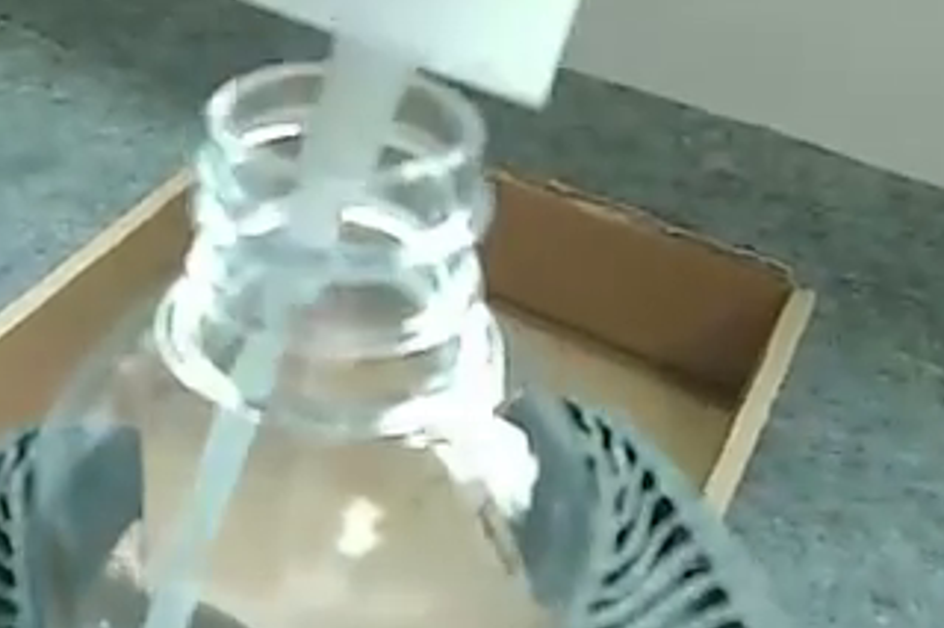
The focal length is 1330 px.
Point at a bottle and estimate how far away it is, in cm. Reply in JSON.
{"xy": [302, 626], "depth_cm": 9.3}
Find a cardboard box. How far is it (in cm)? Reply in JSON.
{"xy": [668, 325], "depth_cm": 35.3}
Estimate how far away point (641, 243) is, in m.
0.348
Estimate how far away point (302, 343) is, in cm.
9.5
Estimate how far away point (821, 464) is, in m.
0.336
